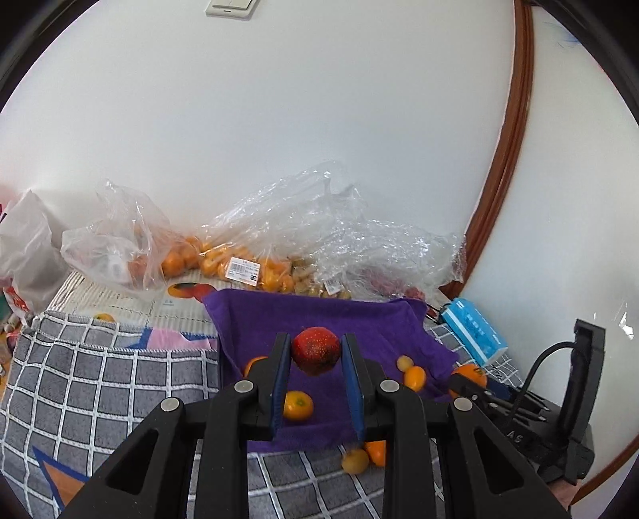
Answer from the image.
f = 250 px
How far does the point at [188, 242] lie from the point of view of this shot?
I'd say 0.39 m.
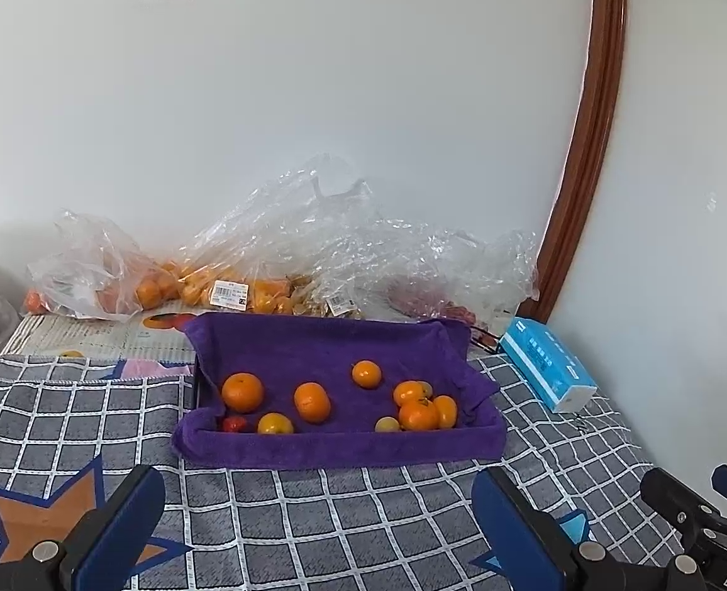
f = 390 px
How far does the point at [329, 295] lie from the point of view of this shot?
I'd say 0.54 m.
